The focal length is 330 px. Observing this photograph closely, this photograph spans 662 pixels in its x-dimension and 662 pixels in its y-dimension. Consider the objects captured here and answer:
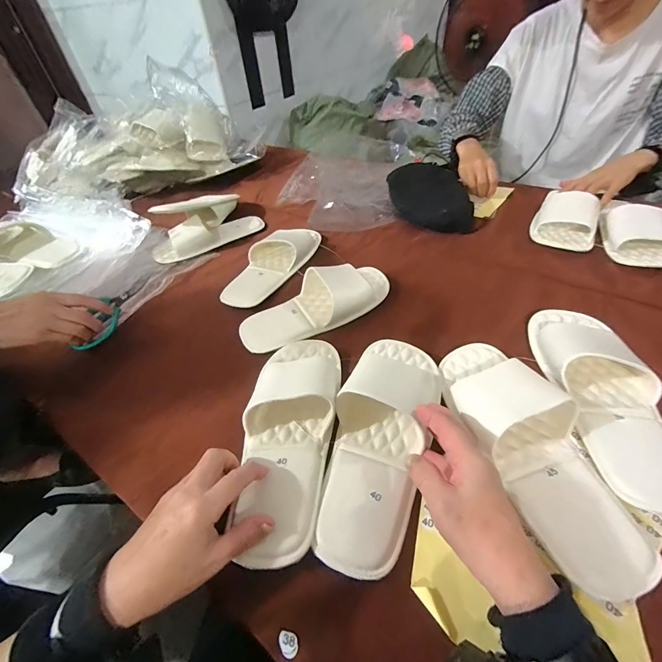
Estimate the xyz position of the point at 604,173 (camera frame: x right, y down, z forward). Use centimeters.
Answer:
(57.1, -33.0, 68.9)

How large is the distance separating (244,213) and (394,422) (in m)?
0.653

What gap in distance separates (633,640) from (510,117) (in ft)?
3.550

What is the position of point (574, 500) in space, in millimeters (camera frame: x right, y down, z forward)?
(224, 155, 303)

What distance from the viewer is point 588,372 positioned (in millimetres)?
403

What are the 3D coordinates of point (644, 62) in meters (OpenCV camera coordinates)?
(0.687, -0.588, 0.722)

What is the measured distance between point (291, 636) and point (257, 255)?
0.566 metres

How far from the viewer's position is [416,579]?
280 millimetres

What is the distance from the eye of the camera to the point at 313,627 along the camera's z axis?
0.865 feet

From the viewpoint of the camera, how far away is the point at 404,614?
10.36 inches

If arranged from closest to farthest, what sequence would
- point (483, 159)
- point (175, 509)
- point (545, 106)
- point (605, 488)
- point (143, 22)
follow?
1. point (175, 509)
2. point (605, 488)
3. point (483, 159)
4. point (545, 106)
5. point (143, 22)

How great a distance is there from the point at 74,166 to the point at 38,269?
43.8 cm

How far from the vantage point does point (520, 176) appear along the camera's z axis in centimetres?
95.4

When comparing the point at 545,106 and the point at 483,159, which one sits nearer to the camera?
the point at 483,159

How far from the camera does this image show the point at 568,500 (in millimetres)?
303

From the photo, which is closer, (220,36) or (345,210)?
(345,210)

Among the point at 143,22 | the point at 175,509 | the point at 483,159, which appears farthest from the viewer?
the point at 143,22

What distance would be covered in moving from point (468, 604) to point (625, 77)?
1.083 m

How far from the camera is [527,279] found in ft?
1.863

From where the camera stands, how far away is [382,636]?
256 mm

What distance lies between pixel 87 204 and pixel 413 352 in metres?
0.727

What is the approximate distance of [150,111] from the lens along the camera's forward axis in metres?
0.902
